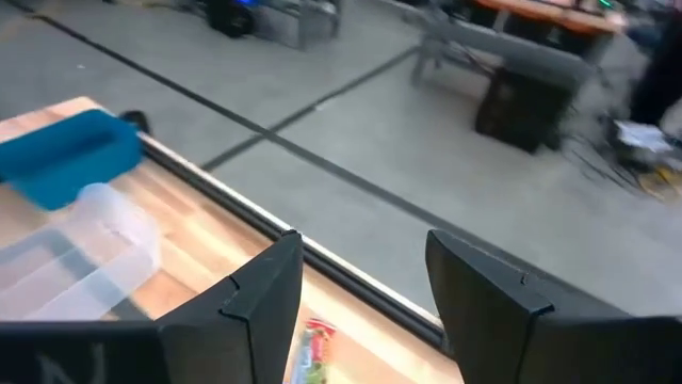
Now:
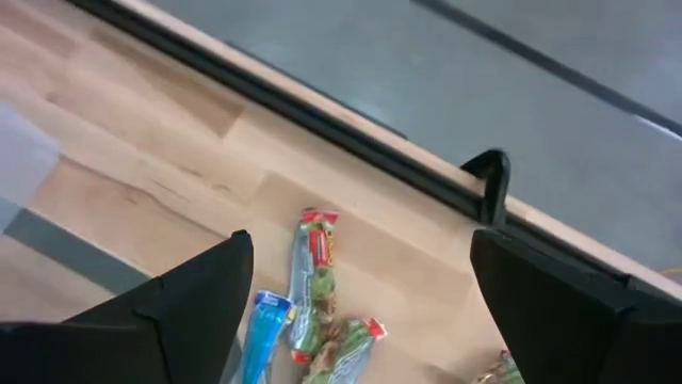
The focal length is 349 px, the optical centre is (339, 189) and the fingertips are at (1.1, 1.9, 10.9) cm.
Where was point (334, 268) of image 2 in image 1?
[326, 367]
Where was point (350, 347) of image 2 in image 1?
out of view
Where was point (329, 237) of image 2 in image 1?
[326, 342]
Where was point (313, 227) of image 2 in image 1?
[316, 332]
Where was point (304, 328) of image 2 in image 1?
out of view
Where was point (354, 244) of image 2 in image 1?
[344, 357]
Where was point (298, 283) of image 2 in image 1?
[299, 373]
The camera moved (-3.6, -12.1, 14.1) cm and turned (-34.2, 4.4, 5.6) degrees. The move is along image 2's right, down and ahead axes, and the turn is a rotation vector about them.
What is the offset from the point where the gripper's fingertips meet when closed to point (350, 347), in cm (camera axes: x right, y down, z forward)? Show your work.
In image 1: out of view, so can't triangulate
Depth by eye ≈ 28.3 cm
Right of the camera = (x − centre x) × depth / focal length = (350 − 339) × 28.3 / 349 = 0.9 cm
Down from the camera = (y − centre y) × depth / focal length = (347 − 189) × 28.3 / 349 = 12.8 cm
Offset = (right, down, depth) − fingertips = (0.9, 12.8, 28.3) − (1.1, 1.9, 10.9) = (-0.2, 10.9, 17.4) cm
Would closing now pinch that exact spot? no
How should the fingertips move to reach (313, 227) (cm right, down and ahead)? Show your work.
In image 1: (316, 332)
Lens distortion: small
Without the rotation = (316, 332) rotated by (34.2, -4.4, -5.6) degrees = (293, 119)
Parallax in y = 119 − 227 = -108 px
Pixels from centre = 119 − 189 = -70 px
Depth = (focal length × move down − pixels from centre × move ahead) / parallax = (349 × (-12.1) − (-70) × 14.1) / (-108) = (-4222.9 − (-987)) / (-108) = -3235.9 / (-108) = 30.0 cm
Right of the camera = (x − centre x) × depth / focal length = (313 − 339) × 30.0 / 349 = -2.2 cm
Down from the camera = (y − centre y) × depth / focal length = (227 − 189) × 30.0 / 349 = 3.3 cm
Offset = (right, down, depth) − fingertips = (-2.2, 3.3, 30.0) − (1.1, 1.9, 10.9) = (-3.3, 1.4, 19.1) cm
Would closing now pinch that exact spot? no
